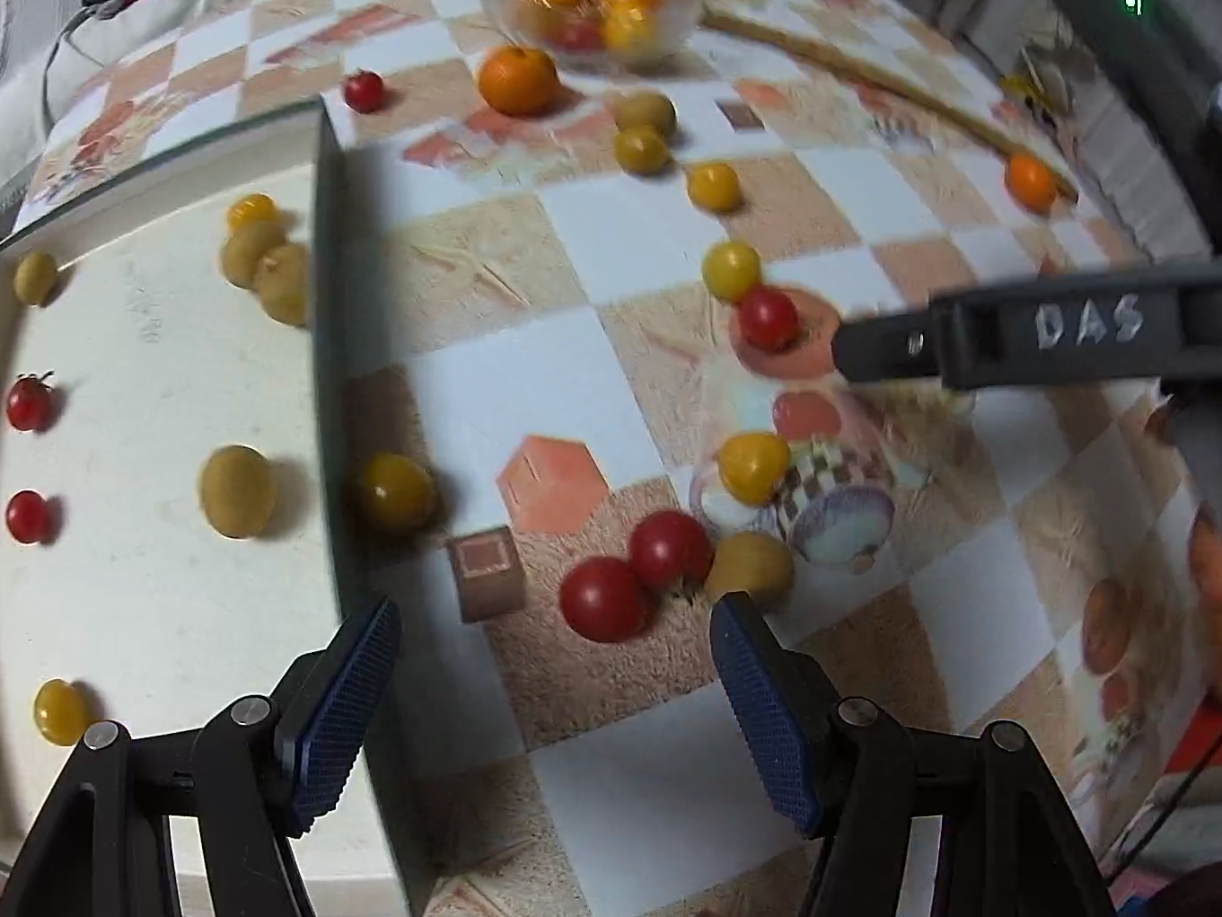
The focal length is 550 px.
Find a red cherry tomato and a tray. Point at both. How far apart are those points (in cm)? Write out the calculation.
Red cherry tomato: pixel (602, 597), depth ≈ 13.5 cm
Tray: pixel (172, 618), depth ≈ 14.2 cm
Gap across the image ≈ 13.5 cm
Depth gap = 14.2 - 13.5 = 0.7 cm
Straight-line distance = √(gap across the image² + depth gap²) = √(13.5² + 0.7²) = 13.5 cm
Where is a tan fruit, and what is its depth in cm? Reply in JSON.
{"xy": [282, 273], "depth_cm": 15.9}
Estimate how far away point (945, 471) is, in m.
0.17
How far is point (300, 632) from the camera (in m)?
0.14
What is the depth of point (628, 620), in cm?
13.6
